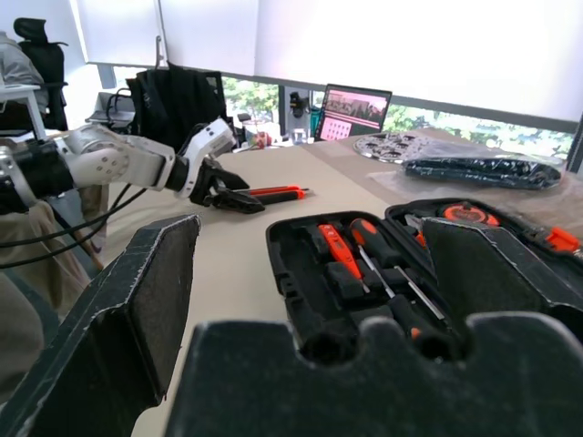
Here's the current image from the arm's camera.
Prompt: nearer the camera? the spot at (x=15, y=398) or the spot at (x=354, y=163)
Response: spot at (x=15, y=398)

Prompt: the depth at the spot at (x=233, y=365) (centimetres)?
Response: 4.6

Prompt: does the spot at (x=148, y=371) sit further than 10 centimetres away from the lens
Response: No

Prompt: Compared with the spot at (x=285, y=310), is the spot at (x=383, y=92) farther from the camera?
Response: Yes

